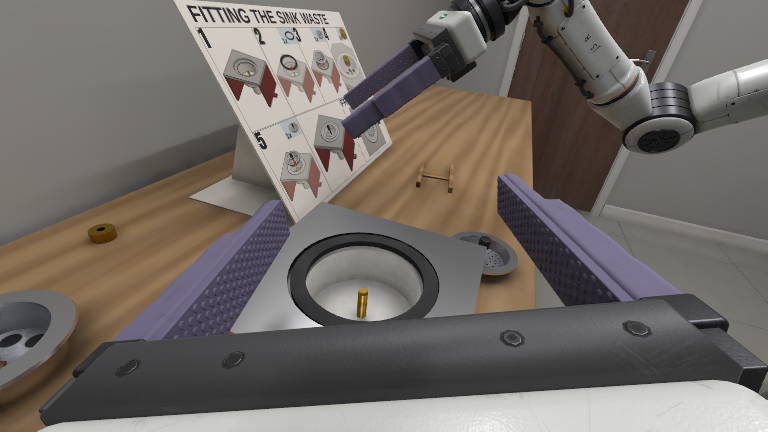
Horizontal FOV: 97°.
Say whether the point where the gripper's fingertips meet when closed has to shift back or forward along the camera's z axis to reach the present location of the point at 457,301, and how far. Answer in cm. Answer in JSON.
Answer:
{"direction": "forward", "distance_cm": 4.0}

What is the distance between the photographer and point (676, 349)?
0.06m

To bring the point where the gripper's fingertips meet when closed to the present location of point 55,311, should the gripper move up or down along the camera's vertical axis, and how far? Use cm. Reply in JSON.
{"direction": "down", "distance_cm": 8.7}

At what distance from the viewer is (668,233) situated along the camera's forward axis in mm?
2364

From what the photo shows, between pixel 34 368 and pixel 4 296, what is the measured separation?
0.327ft

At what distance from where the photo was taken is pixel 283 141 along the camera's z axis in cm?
48.9

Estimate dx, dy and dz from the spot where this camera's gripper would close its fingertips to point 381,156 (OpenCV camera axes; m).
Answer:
(-0.009, -0.126, 0.550)

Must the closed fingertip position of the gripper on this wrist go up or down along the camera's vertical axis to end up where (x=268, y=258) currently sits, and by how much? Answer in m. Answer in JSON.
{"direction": "down", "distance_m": 0.029}

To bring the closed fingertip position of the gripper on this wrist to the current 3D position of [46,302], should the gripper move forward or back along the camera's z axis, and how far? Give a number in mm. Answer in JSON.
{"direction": "forward", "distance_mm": 87}

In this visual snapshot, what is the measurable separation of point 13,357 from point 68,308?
0.05 meters

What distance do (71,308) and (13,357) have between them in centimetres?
5.4

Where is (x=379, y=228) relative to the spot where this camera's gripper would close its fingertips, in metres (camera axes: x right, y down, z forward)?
(-0.008, 0.018, 0.113)

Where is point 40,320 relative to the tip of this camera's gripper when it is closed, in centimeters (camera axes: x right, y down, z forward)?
(-30.8, 9.9, 9.5)

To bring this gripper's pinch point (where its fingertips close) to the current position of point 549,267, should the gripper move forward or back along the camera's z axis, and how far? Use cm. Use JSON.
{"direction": "back", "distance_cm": 7.3}

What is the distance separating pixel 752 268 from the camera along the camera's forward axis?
2082 mm

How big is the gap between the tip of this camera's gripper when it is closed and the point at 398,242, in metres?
0.10

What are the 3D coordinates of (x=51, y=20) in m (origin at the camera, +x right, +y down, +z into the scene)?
(-0.394, -0.232, 0.405)

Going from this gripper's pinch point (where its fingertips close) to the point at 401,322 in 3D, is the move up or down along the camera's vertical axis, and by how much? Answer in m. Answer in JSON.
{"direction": "down", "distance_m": 0.030}

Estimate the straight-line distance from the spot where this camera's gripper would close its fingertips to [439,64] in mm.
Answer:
220

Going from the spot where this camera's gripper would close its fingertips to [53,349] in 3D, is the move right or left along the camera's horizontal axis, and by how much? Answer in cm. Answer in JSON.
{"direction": "left", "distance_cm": 25.4}
